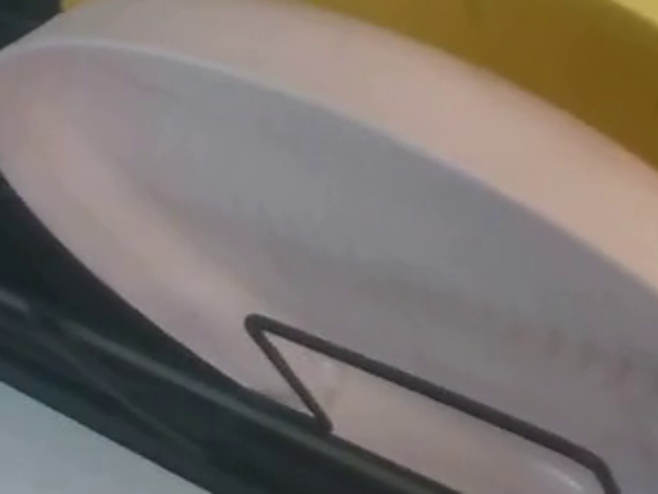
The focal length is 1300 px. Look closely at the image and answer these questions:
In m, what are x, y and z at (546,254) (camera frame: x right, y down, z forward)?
(0.032, 0.001, 0.198)

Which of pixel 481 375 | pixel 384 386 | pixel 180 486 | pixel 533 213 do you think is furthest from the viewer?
pixel 180 486

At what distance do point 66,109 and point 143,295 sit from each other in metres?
0.073

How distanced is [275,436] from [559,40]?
0.516 feet

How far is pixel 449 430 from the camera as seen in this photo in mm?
312

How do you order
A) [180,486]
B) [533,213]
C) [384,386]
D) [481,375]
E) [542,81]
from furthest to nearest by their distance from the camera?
[180,486] → [384,386] → [481,375] → [542,81] → [533,213]

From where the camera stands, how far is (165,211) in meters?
0.290

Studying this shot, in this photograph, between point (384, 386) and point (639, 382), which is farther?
point (384, 386)

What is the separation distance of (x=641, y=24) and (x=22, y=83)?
11.4cm

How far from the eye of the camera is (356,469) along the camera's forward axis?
317mm

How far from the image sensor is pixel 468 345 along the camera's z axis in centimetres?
25.6

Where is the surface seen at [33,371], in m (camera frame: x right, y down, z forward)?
(-0.091, 0.038, 0.398)

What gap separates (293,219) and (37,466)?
19.8cm

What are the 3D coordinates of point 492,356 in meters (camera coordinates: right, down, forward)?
(0.031, 0.021, 0.253)

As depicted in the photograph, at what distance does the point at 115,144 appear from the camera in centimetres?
26.4

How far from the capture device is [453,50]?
21.6cm

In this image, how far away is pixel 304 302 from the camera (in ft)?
0.957

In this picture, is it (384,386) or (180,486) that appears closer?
(384,386)

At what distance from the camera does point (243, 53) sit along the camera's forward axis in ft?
0.654

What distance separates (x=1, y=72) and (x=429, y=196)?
0.296 ft

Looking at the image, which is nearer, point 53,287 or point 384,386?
point 384,386

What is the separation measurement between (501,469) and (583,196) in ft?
0.433

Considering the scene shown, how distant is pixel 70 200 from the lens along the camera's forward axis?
0.963 feet
